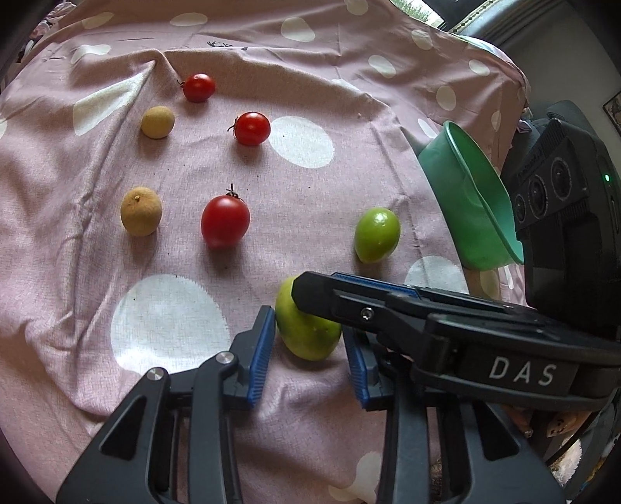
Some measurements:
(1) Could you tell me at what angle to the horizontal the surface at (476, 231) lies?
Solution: 79 degrees
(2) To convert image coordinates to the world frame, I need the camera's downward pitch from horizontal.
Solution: 56 degrees
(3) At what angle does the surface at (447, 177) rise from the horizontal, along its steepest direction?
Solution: 80 degrees
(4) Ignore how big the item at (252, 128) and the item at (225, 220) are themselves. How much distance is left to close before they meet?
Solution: 6.3 centimetres
